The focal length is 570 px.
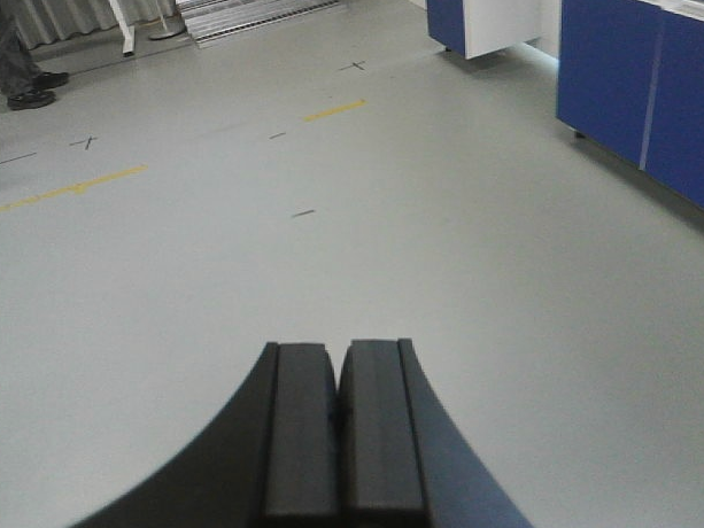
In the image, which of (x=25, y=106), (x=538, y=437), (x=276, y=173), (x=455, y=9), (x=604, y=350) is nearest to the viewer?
(x=538, y=437)

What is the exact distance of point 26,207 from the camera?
85.83 inches

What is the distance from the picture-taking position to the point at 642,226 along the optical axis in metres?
1.504

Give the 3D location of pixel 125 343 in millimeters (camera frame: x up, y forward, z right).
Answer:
(-208, 1479, -589)

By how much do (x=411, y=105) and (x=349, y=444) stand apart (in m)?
2.334

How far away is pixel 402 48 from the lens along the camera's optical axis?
2853 mm

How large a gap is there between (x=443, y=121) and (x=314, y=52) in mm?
1212

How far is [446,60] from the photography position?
103.34 inches

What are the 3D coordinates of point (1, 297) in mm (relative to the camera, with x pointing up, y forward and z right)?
(-104, 1736, -1078)

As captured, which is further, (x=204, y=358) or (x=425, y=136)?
(x=425, y=136)

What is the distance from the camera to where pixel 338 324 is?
4.621 ft

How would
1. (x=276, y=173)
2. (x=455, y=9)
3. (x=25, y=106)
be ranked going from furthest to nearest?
1. (x=25, y=106)
2. (x=455, y=9)
3. (x=276, y=173)

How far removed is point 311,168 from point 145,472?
119.1cm

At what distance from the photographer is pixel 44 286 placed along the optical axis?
5.735 feet

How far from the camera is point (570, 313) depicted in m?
1.313

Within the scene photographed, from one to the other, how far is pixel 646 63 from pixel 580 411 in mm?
870

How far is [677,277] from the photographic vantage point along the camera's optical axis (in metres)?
1.347

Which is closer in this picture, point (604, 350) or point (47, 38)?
point (604, 350)

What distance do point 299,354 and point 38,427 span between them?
1424 millimetres

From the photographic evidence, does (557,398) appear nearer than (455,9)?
Yes

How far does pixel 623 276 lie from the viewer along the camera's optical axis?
1.379m

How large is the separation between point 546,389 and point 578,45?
1.023 metres

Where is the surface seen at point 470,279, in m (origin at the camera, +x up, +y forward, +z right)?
(-0.039, 1.454, 0.301)
